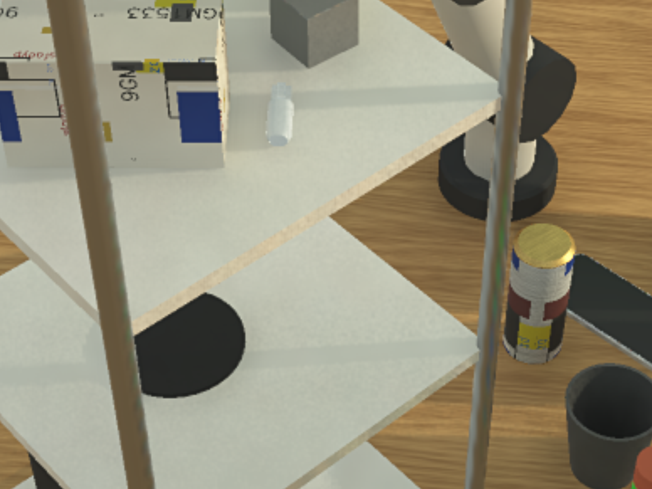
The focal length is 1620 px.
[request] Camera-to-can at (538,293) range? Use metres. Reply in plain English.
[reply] 1.37 meters from the camera.
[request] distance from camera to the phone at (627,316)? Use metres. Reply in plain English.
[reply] 1.47 meters, roughly.
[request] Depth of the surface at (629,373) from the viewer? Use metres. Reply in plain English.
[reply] Close to 1.33 meters.
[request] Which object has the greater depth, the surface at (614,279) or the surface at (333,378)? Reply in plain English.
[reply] The surface at (614,279), it's more distant.
